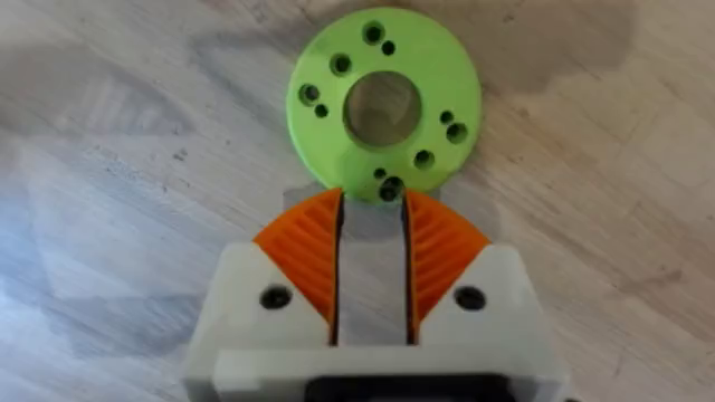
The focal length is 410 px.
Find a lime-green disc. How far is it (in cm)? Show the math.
Pixel: (383, 39)
Opposite edges: (290, 127), (477, 80)
Apparent size = √((477 − 290)² + (127 − 80)²) = 193 px
Real size ≈ 8.8 cm
Distance = focal length × real size / apparent size = 410 × 8.8 / 193 = 18.7 cm
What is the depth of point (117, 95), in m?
0.204
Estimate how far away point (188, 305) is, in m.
0.244
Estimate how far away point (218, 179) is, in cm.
21.8
